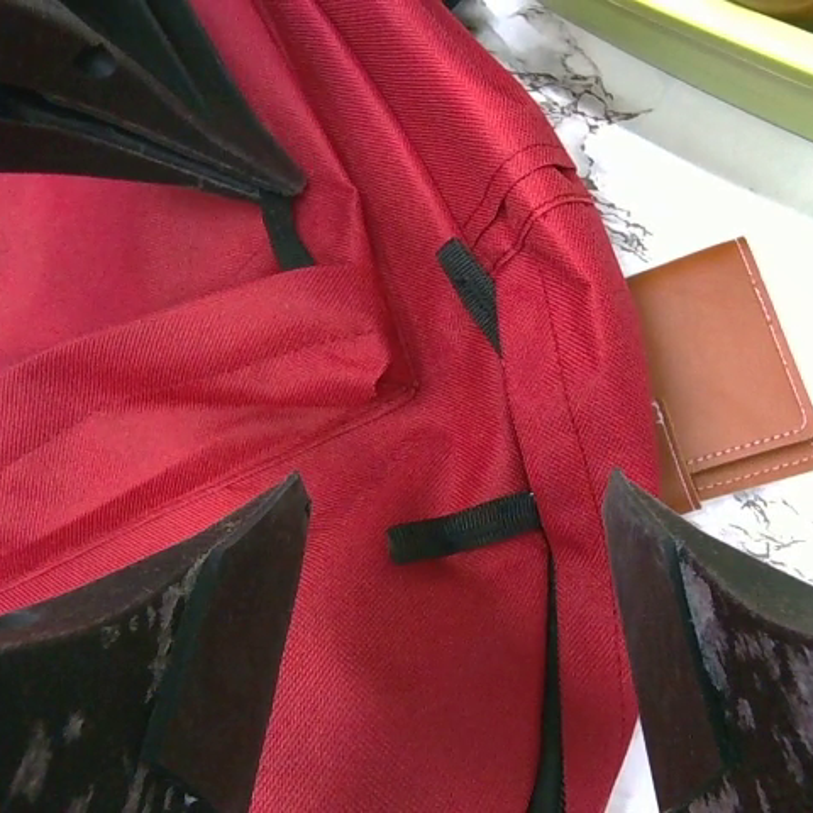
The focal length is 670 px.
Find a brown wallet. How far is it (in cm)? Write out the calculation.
Location: (737, 422)
Opposite edges: (673, 261), (749, 486)
Apparent size = sqrt((749 - 673)^2 + (486 - 261)^2) = 237 px
Real size: about 7.8 cm
Depth = focal length * real size / apparent size = 670 * 7.8 / 237 = 22.1 cm
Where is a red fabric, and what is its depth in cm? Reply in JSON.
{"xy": [139, 376], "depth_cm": 21.1}
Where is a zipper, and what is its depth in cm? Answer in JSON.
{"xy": [546, 786], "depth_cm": 16.6}
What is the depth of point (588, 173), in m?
0.252
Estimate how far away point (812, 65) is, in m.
0.152
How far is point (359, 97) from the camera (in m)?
0.209
